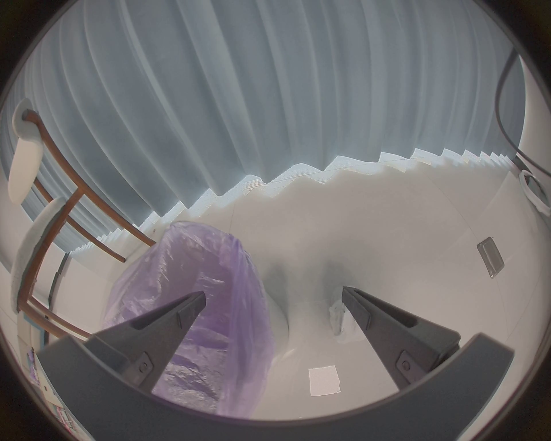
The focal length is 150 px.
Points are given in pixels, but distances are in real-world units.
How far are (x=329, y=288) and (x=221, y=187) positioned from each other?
524 mm

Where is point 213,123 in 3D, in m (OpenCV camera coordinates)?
(-0.206, -0.324, 0.425)

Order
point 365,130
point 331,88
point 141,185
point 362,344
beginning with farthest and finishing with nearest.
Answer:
point 141,185
point 365,130
point 331,88
point 362,344

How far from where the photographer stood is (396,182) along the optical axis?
1.404 feet

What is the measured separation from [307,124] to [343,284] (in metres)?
0.478

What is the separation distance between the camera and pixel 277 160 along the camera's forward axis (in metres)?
0.531

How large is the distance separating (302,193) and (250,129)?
0.861 feet

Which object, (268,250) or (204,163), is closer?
(268,250)

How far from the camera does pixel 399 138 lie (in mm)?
432

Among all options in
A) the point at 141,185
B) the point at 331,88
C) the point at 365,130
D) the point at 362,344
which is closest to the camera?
the point at 362,344

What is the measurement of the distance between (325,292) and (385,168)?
20.27 inches

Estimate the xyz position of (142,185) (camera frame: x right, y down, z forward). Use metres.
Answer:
(-0.594, -0.158, 0.524)

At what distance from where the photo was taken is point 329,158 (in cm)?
52.1

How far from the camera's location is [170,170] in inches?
19.48

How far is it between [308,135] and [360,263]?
43.0 cm

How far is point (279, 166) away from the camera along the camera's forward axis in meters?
0.554

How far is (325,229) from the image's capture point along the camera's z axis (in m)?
0.387

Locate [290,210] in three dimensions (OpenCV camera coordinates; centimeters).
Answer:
(4.9, -3.1, 46.1)

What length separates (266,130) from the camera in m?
0.443

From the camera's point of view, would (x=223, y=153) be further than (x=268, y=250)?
Yes

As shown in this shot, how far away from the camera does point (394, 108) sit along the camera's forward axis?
34.2 cm

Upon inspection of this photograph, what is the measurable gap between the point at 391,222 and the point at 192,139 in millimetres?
651
